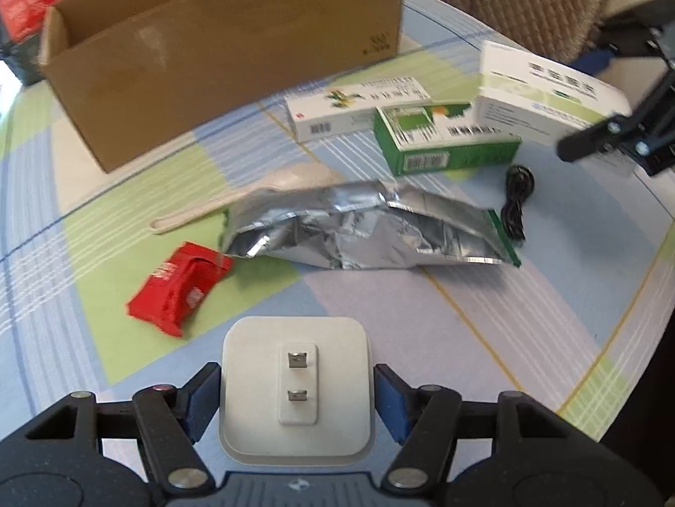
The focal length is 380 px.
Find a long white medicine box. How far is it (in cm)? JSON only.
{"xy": [356, 107], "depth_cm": 28.7}
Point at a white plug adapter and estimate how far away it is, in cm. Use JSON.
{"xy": [296, 387], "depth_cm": 13.1}
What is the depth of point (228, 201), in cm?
27.4
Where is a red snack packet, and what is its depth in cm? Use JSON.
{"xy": [177, 289], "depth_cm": 22.3}
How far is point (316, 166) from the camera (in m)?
0.27
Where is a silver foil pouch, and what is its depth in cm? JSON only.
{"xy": [366, 231], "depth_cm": 21.2}
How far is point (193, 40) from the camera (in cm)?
24.2
